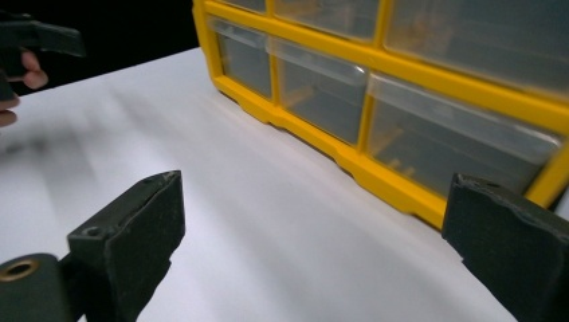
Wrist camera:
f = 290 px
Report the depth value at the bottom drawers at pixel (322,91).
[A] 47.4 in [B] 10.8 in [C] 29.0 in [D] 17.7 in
[B] 10.8 in
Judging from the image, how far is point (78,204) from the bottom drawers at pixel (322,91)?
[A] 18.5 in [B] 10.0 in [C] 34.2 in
[B] 10.0 in
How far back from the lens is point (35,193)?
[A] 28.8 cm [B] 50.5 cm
[A] 28.8 cm
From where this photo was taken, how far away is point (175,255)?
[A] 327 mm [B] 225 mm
[B] 225 mm
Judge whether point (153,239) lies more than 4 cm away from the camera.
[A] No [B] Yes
[B] Yes
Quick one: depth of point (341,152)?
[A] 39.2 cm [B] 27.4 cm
[B] 27.4 cm
